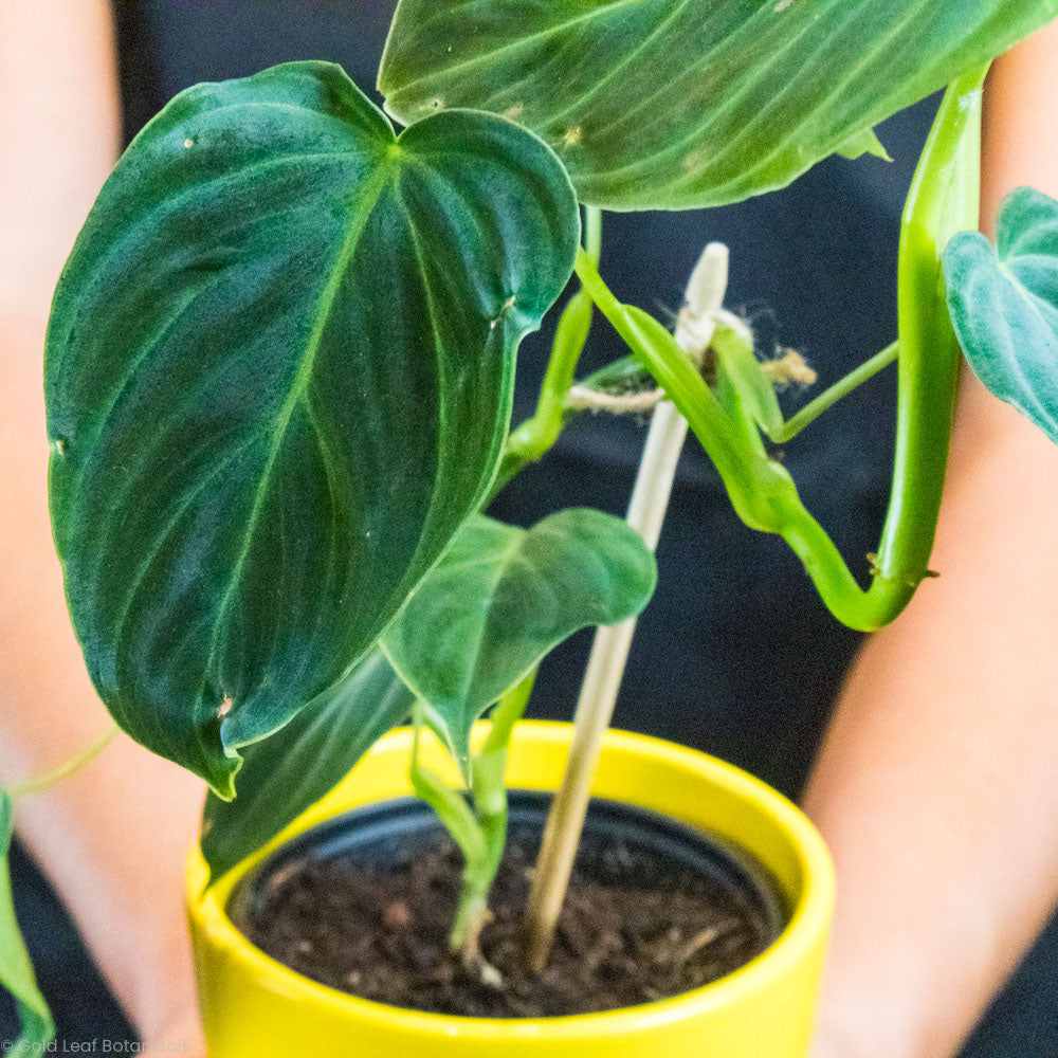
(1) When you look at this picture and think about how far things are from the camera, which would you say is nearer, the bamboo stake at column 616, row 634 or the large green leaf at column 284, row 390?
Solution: The large green leaf.
